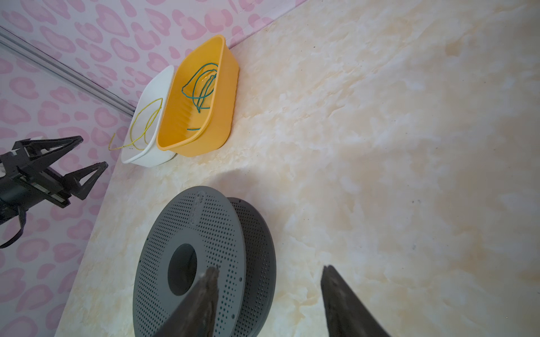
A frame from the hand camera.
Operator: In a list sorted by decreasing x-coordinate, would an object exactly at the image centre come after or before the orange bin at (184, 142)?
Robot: Before.
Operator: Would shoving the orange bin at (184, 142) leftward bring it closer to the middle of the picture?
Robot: No.
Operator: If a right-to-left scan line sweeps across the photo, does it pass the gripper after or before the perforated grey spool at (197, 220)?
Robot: Before.
